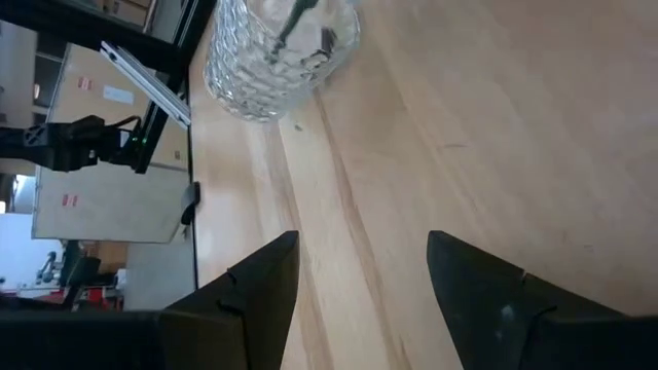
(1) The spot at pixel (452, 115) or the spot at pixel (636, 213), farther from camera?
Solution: The spot at pixel (452, 115).
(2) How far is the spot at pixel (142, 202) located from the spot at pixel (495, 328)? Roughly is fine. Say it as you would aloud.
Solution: Two hundred ninety-eight centimetres.
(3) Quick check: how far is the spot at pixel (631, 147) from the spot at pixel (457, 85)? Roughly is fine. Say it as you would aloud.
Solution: Six centimetres.
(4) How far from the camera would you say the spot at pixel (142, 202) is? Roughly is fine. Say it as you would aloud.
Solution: Two hundred sixty-three centimetres.
